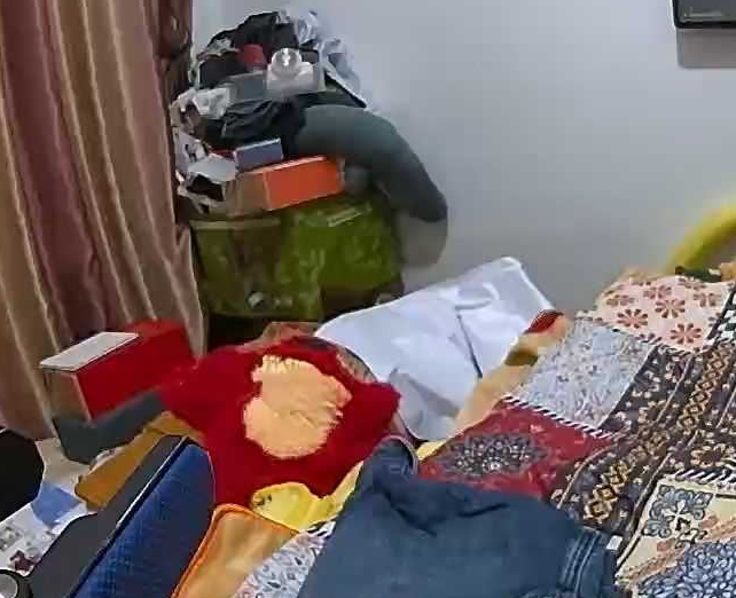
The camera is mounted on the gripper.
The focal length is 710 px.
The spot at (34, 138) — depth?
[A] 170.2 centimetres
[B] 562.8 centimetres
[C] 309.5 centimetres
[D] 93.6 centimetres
A
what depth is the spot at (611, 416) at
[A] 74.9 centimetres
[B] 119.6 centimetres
A
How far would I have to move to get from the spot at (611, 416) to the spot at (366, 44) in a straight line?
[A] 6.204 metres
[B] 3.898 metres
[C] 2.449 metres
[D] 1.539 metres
D
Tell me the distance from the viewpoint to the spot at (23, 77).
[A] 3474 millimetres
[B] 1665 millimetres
B
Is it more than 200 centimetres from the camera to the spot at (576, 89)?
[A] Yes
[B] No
B
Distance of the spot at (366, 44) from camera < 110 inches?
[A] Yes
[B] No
A
